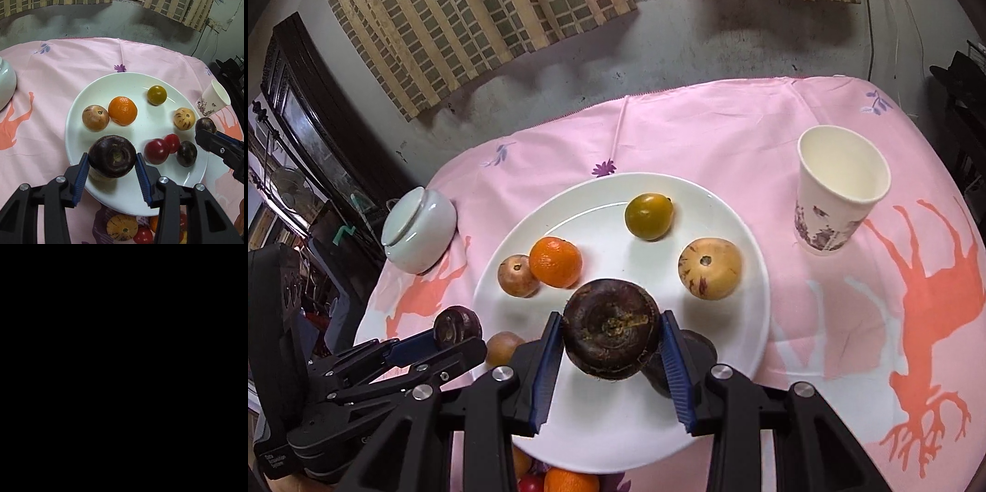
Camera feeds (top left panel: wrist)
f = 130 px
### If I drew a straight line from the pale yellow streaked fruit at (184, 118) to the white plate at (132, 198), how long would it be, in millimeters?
That's roughly 165 mm.

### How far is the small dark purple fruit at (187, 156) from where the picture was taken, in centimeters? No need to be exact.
It's roughly 18 cm from the lens.

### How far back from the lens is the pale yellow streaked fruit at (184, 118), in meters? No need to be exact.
I'd estimate 0.21 m.

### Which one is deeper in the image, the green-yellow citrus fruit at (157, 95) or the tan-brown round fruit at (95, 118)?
Farther: the green-yellow citrus fruit

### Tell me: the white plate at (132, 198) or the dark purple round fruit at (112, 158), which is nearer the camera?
The dark purple round fruit is nearer the lens.

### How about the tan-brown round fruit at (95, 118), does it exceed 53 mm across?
nope

